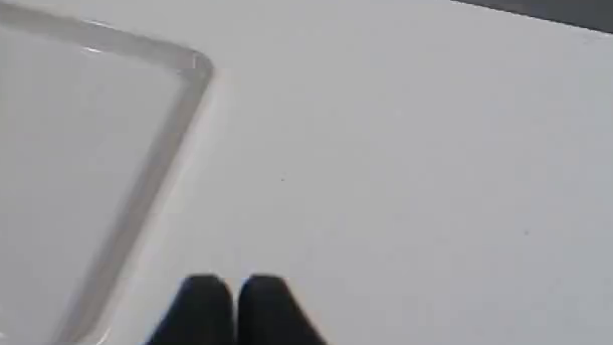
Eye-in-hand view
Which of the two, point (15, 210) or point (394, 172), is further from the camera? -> point (394, 172)
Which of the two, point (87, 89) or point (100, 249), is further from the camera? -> point (87, 89)
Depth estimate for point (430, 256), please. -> 0.445 m
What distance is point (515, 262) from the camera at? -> 0.459 m
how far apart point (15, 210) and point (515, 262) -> 0.243 m
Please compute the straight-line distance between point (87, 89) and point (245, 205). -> 0.123 m
